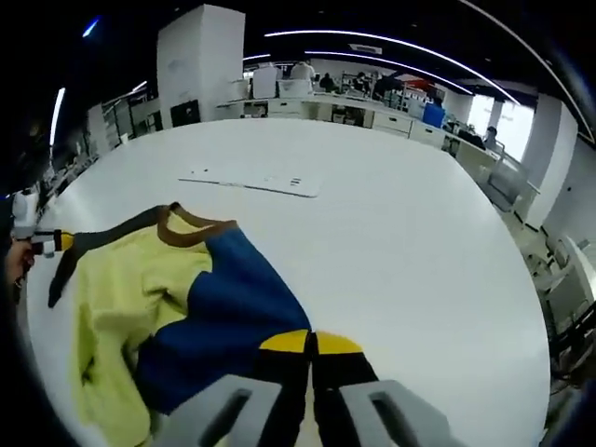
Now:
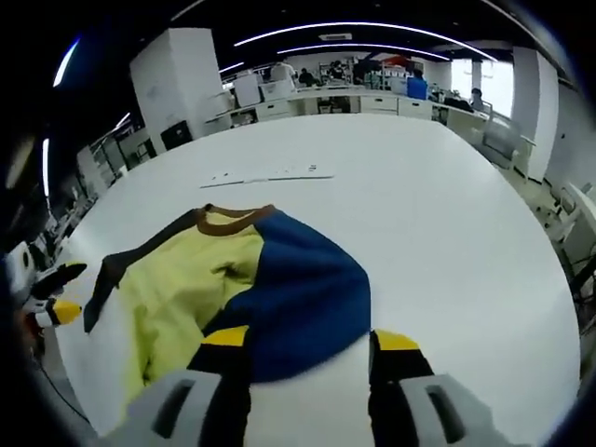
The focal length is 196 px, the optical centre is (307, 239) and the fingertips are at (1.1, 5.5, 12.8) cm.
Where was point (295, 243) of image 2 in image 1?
[240, 277]
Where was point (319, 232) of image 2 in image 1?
[272, 266]
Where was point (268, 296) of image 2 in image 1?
[195, 336]
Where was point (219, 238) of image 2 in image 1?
[172, 248]
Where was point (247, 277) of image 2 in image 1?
[180, 306]
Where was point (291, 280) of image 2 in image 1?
[222, 324]
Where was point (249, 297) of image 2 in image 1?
[177, 331]
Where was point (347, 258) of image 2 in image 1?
[293, 306]
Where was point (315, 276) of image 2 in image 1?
[249, 322]
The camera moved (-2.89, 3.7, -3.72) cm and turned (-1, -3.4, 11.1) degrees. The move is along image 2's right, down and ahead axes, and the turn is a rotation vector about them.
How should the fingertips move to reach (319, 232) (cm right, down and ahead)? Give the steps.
Match in image 1: (272, 266)
Lens distortion: small
With the camera's turn undone = (272, 266) rotated by (1, 3.4, -11.1) degrees = (289, 267)
Shift in y = 267 - 232 = 35 px
Pixels from centre = 267 - 239 = 28 px
Depth = (focal length × move down - pixels from centre × move ahead) / shift = (196 × 3.7 - 28 × (-3.72)) / 35 = (725.2 - (-104.16)) / 35 = 829.36 / 35 = 23.7 cm
Right of the camera = (x - centre x) × depth / focal length = (319 - 307) × 23.7 / 196 = 1.5 cm
Down from the camera = (y - centre y) × depth / focal length = (232 - 239) × 23.7 / 196 = -0.8 cm
From the fingertips = (right, down, depth) - fingertips = (1.5, -0.8, 23.7) - (1.1, 5.5, 12.8) = (0.4, -6.3, 10.9) cm
Would closing now pinch that exact spot? no
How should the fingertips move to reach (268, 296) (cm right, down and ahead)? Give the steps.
Match in image 1: (195, 336)
Lens distortion: too large to triangulate
Estimated depth ≈ 15.6 cm
Right of the camera ≈ -3.2 cm
Down from the camera ≈ 4.7 cm
From the fingertips = (right, down, depth) - fingertips = (-3.2, 4.7, 15.6) - (1.1, 5.5, 12.8) = (-4.3, -0.8, 2.8) cm
Would closing now pinch that exact spot? no
